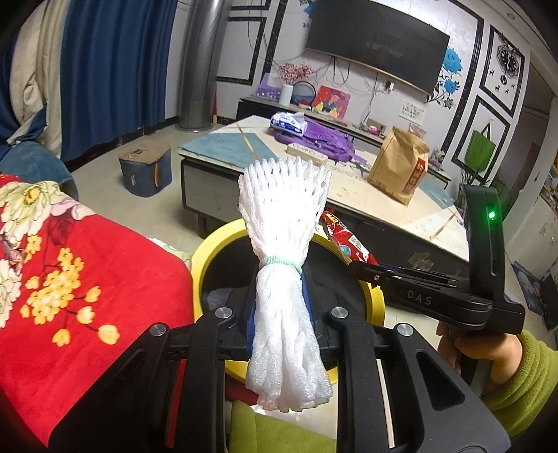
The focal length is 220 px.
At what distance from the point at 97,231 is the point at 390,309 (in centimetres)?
103.1

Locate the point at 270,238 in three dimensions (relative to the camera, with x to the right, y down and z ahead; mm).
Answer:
(-5, 9, 111)

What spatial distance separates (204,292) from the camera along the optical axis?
0.875 ft

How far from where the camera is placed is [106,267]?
0.146 metres

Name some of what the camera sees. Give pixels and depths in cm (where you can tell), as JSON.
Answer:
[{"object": "red flowered blanket", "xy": [69, 279]}, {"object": "red wrapper", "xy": [345, 240], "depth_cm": 22.3}, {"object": "yellow-rimmed black bin", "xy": [216, 240], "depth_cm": 30.0}, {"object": "green sleeve", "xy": [528, 388]}, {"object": "blue box", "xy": [144, 171], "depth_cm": 99.0}]

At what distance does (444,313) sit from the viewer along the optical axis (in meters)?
0.100

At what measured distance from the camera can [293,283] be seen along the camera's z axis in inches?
3.59

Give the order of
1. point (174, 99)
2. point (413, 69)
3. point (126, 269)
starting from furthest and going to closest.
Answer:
point (174, 99) > point (413, 69) > point (126, 269)

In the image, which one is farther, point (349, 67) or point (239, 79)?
point (239, 79)

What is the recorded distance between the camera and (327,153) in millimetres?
856

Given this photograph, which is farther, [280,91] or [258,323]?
[280,91]

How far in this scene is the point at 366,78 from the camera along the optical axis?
5.031 feet

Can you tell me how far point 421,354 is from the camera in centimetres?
5.0

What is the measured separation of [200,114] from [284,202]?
2.300 meters

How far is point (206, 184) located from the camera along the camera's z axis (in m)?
0.743

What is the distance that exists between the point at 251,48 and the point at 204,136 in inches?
65.45

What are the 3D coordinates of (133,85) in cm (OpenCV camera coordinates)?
(-127.7, -119.9, 127.6)

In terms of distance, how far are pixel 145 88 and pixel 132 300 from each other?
2131mm
